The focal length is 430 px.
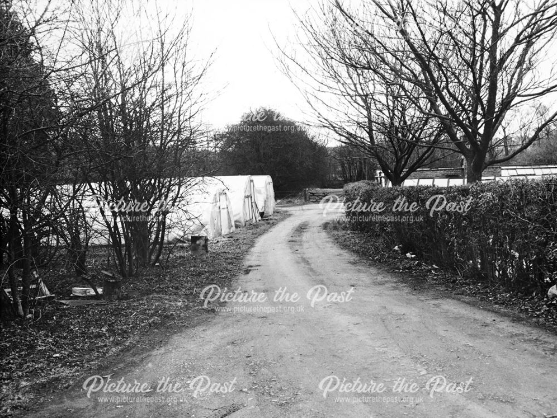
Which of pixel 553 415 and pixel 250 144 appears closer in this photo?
pixel 553 415

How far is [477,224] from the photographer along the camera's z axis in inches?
285

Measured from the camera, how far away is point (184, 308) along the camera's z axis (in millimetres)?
6965

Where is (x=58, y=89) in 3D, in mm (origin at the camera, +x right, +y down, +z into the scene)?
(-2534, -1378, 4918)

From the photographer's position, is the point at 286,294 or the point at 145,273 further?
the point at 145,273

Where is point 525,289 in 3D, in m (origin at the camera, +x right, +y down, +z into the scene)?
(3.66, 1.18, 6.31)

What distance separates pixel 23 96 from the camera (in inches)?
187

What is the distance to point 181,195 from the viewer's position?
33.7 feet

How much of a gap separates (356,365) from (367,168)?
43081 mm

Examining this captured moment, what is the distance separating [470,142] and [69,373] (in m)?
8.62

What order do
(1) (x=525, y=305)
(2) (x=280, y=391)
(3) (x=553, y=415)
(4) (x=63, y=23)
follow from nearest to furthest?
(3) (x=553, y=415) → (2) (x=280, y=391) → (4) (x=63, y=23) → (1) (x=525, y=305)

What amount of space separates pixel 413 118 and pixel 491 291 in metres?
7.04

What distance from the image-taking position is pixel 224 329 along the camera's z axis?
19.5ft

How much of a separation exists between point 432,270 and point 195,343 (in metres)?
5.49

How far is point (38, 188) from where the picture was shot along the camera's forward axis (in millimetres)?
5309

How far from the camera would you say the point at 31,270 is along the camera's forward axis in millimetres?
5984

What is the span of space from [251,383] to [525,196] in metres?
4.59

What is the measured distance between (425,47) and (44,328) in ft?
27.4

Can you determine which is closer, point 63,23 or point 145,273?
point 63,23

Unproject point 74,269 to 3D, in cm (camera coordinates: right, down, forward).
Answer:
(-397, 119, 832)

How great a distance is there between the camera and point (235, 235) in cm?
1719

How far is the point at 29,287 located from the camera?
586cm

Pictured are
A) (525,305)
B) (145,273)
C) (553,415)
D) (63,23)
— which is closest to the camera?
(553,415)
